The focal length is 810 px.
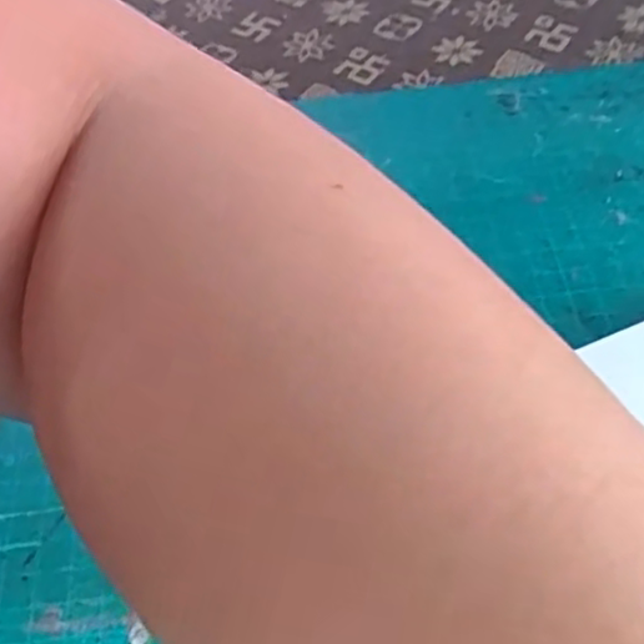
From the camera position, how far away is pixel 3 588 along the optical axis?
230 millimetres

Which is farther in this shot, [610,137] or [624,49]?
[624,49]

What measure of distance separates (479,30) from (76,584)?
1.001ft

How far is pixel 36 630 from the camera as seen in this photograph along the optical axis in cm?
22.2

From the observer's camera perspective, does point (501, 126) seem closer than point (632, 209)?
No

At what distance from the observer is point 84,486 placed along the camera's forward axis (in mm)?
141

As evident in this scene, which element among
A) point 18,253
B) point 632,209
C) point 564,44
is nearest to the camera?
point 18,253

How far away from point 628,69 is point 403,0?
12.0 cm

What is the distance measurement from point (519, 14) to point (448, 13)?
0.034 metres

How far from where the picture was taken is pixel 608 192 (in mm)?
309

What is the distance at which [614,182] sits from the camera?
0.312 meters

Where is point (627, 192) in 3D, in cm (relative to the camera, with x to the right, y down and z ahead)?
(11.6, -4.9, 30.9)

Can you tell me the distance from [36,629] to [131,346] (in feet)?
0.399

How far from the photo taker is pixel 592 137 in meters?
0.332

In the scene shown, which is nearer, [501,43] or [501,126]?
[501,126]

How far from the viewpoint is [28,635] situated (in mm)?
221

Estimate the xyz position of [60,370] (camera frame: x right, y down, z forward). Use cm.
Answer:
(-4.6, 0.9, 14.3)

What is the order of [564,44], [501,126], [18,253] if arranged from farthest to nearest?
1. [564,44]
2. [501,126]
3. [18,253]

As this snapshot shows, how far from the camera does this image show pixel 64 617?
224 mm

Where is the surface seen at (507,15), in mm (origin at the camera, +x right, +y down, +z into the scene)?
(89, -147, 395)

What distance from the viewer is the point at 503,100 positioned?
34.9 centimetres

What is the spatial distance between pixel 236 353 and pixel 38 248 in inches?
1.48

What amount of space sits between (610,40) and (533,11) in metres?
0.041
